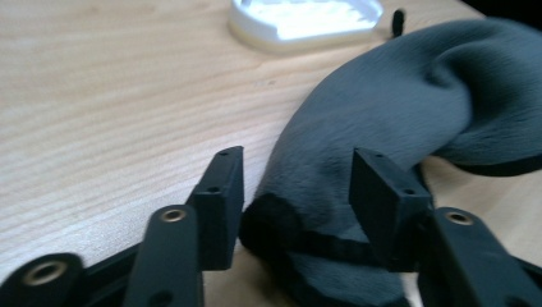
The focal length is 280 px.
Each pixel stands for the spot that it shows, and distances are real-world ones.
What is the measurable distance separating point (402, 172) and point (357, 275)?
0.162 ft

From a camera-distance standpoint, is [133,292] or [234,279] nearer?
[133,292]

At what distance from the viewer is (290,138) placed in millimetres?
144

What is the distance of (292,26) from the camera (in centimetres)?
24.4

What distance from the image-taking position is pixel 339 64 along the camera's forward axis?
0.813ft

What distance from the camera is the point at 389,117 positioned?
0.145 m

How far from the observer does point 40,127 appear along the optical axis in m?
0.140

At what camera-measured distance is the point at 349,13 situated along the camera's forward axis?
294 millimetres

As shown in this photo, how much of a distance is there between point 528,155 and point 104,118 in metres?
0.220

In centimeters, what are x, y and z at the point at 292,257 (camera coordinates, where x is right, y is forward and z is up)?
(0.9, 11.6, -4.3)

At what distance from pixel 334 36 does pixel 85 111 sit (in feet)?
0.696

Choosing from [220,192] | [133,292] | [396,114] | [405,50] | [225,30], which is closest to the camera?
[133,292]

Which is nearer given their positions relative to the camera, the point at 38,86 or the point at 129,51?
the point at 38,86

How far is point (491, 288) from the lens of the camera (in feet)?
0.153

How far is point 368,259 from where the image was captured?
0.113m

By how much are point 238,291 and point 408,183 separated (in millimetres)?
85

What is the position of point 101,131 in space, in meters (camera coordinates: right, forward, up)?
(-0.091, 0.147, 0.012)

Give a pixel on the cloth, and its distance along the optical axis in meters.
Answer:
(307, 224), 0.111 meters
